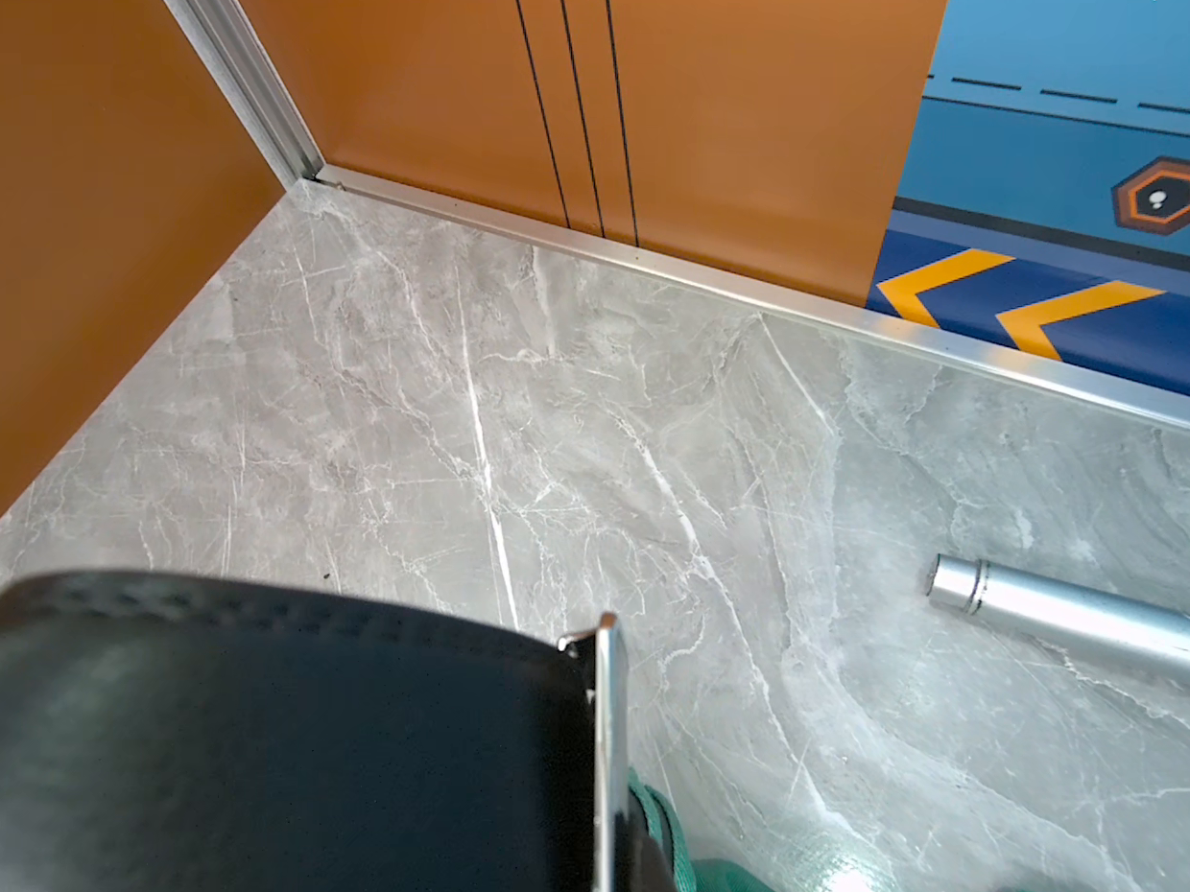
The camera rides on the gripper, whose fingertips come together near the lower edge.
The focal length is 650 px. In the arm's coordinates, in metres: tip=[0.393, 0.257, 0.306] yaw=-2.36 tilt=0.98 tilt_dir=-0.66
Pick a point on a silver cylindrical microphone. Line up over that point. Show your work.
Silver cylindrical microphone: pixel (1178, 654)
Spot straight below the gripper: (589, 870)
Gap right in the image ≈ 0.258 m
Gap up in the image ≈ 0.098 m
Image right, in the arm's axes = (cos(yaw), sin(yaw)) = (cos(-2.36), sin(-2.36)) = (-0.710, -0.704)
Image up, in the arm's axes = (-sin(yaw), cos(yaw)) = (0.704, -0.710)
Move = gap right * image right + gap up * image up = 0.258 * (-0.710, -0.704) + 0.098 * (0.704, -0.710) = (-0.114, -0.251) m
New position = tip + move = (0.393, 0.257) + (-0.114, -0.251) = (0.279, 0.006) m
Length of the move = sqrt((-0.114)^2 + (-0.251)^2) = 0.276 m
Already lined up (within 0.02 m)? 0.276 >= 0.02, so no
